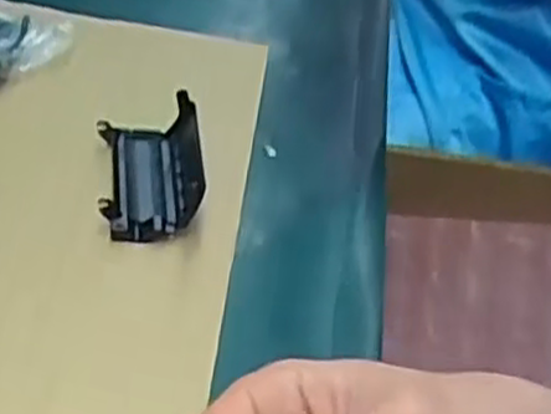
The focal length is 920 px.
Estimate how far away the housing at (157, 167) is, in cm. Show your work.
Edges: (178, 91), (177, 234)
Real size ~ 6.5 cm
Size in pixels = sqrt((178 - 177)**2 + (234 - 91)**2) = 143 px
Distance = focal length * real size / size in pixels = 920 * 6.5 / 143 = 41.8 cm
